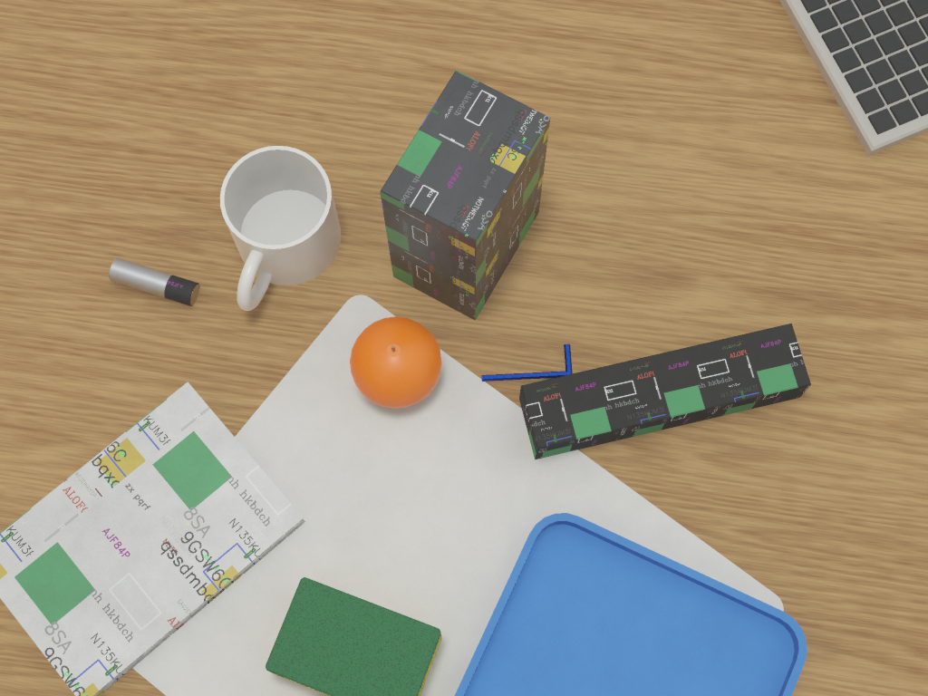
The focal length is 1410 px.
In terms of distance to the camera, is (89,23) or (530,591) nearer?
(530,591)

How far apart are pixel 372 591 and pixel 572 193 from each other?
13.25 inches

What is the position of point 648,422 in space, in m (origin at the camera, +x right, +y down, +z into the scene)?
(0.129, 0.052, 0.989)

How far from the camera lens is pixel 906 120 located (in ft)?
3.535

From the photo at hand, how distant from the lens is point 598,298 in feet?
3.462

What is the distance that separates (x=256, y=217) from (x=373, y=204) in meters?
0.090

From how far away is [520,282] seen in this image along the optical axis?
1.059m

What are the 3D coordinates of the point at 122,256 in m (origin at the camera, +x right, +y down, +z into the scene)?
(-0.258, -0.069, 1.067)

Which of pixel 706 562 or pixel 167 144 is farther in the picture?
pixel 167 144

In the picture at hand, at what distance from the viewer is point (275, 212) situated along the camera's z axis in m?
1.072

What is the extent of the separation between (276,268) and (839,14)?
0.483 metres

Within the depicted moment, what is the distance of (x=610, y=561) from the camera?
39.19 inches

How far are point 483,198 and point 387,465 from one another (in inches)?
8.91

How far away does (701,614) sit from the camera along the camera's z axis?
3.229ft

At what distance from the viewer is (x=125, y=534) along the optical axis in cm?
99.0

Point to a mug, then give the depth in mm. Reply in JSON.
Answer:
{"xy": [279, 214], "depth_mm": 1072}

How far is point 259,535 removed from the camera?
99.0cm

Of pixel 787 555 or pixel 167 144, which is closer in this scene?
pixel 787 555
